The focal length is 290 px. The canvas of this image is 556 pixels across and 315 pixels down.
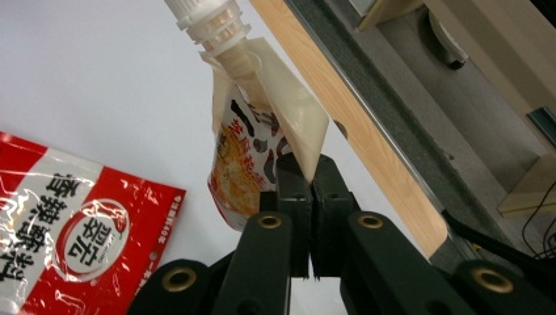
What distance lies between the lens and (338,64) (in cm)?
138.7

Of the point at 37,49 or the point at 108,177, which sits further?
the point at 37,49

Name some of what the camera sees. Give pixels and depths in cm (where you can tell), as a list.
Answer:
- pouch (253, 139)
- red bag (71, 230): 29.5 cm

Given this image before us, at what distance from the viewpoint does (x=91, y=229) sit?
0.990ft

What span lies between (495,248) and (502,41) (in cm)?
79.6

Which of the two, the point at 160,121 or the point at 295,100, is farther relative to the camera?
the point at 160,121

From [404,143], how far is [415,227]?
958 mm

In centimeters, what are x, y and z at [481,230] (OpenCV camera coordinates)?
(92.0, 33.0, 127.3)

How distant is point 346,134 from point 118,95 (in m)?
0.35

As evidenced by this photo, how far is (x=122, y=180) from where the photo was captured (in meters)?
0.33

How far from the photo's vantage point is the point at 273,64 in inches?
3.61

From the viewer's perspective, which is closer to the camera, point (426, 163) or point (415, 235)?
point (415, 235)

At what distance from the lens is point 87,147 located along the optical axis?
0.33m

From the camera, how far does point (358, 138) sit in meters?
0.49

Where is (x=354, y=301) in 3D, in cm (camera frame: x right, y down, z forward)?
(1.9, 3.5, 6.8)

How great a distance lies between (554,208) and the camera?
1148mm

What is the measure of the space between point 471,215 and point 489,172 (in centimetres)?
29.7

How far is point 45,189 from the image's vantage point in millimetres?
297
